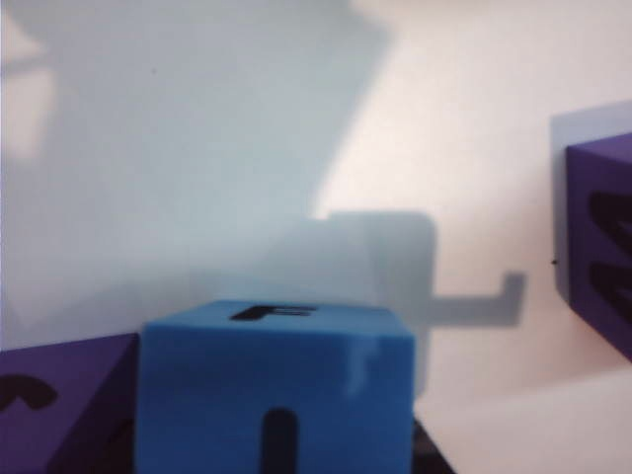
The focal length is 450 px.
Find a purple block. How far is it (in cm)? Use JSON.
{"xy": [597, 165], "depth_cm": 10.7}
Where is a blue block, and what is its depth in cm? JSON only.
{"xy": [253, 387], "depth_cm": 7.9}
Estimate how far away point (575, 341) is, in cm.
14.0
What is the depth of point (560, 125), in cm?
11.8
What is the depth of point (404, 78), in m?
0.113
